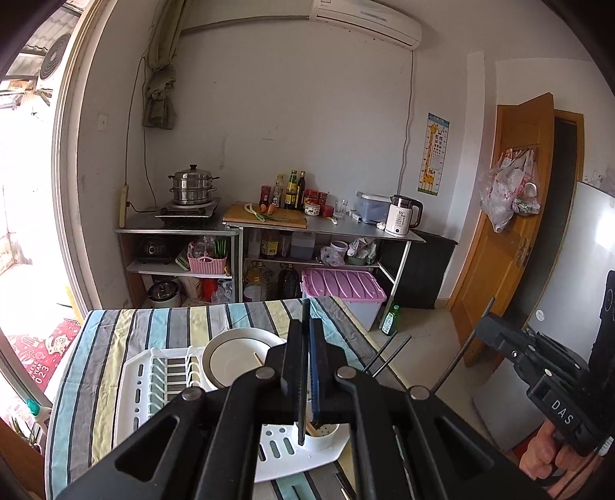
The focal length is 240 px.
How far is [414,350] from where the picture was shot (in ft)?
4.725

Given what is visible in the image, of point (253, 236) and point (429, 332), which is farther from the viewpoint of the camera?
point (429, 332)

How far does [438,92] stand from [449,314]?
6.471ft

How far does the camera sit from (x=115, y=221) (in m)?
0.957

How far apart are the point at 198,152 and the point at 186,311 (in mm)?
1226

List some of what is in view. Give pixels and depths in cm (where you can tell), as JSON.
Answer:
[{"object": "white plate", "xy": [235, 358], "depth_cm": 37.5}, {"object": "wooden door", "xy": [507, 232]}, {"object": "white utensil cup", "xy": [323, 442], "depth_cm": 26.5}, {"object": "green bottle", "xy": [391, 320], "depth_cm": 151.7}, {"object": "black chopstick", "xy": [306, 308]}, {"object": "white dish rack", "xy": [142, 377], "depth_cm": 33.2}]

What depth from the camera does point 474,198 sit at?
1.514 m

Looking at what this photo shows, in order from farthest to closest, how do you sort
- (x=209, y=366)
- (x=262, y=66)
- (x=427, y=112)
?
(x=427, y=112) > (x=262, y=66) > (x=209, y=366)

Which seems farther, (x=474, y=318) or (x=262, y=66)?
(x=474, y=318)

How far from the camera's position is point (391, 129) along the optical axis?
1428mm

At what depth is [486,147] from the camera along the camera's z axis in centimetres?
131.2

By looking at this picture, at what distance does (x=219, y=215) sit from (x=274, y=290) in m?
0.689

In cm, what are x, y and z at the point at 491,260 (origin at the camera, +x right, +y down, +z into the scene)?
(139.0, -2.8, 135.2)

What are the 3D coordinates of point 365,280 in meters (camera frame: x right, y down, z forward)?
(0.429, 0.110, 1.600)

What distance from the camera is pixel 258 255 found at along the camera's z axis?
154.7 cm

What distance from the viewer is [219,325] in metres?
0.515

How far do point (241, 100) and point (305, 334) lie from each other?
1.600 m

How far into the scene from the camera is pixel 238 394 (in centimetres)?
6.4
